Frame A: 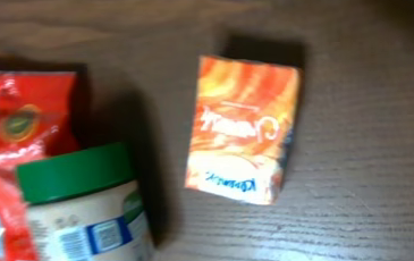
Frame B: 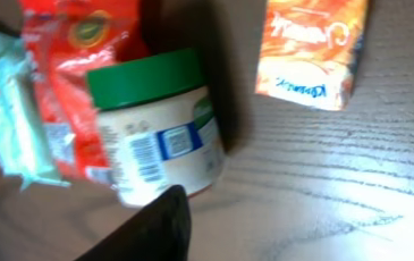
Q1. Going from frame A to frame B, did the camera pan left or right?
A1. left

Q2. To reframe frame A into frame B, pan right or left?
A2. left

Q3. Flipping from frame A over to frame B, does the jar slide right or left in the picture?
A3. right

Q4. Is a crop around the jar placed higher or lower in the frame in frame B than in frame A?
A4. higher

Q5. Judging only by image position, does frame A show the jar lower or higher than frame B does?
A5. lower

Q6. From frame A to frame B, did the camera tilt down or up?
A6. down

